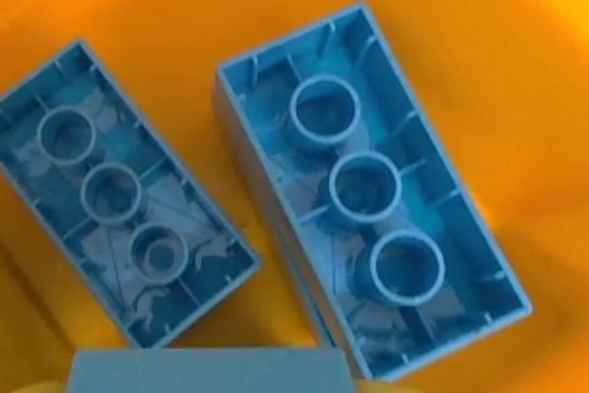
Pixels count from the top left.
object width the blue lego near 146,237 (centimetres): 3.0
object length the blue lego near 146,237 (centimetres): 6.1
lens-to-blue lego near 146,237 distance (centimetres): 15.7
